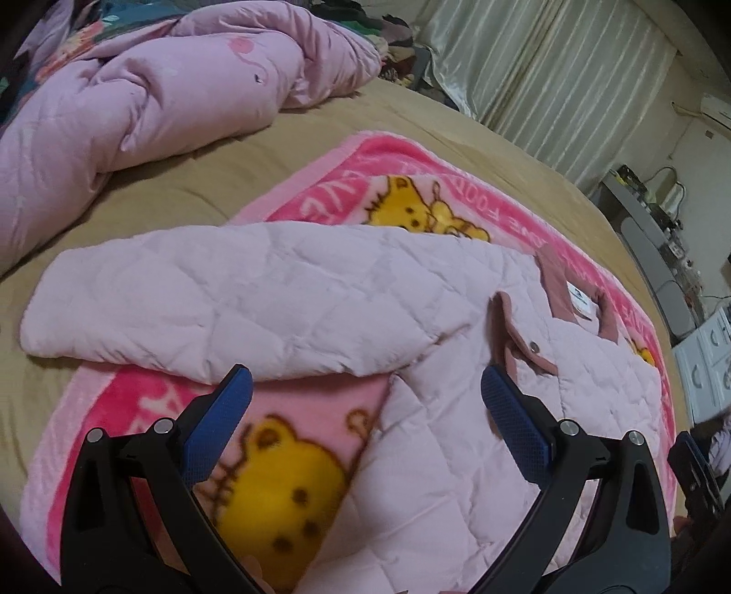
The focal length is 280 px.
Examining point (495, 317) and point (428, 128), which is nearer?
point (495, 317)

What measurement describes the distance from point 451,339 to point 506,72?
2518mm

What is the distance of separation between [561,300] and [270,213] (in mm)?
423

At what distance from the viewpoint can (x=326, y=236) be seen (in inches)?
10.86

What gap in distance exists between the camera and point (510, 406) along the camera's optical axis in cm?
8.3

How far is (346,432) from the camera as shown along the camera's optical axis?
0.667 feet

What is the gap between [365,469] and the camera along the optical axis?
165mm

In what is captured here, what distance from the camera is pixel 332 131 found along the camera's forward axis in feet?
1.82

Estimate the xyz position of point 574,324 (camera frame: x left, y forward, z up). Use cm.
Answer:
(-27.4, 29.3, -4.4)

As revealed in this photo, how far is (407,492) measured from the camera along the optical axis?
153mm

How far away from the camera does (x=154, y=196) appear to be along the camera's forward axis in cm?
29.6

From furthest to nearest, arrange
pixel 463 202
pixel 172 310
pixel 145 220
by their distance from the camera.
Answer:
pixel 463 202 → pixel 145 220 → pixel 172 310

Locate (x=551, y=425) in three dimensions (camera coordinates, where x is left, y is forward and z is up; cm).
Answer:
(-5.7, 6.5, -4.1)

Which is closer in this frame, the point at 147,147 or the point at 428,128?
the point at 147,147

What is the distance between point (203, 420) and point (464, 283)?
282 mm

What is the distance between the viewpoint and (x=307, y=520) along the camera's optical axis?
0.485ft

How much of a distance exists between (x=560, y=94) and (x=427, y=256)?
2.63m

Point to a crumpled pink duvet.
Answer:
[137, 105]
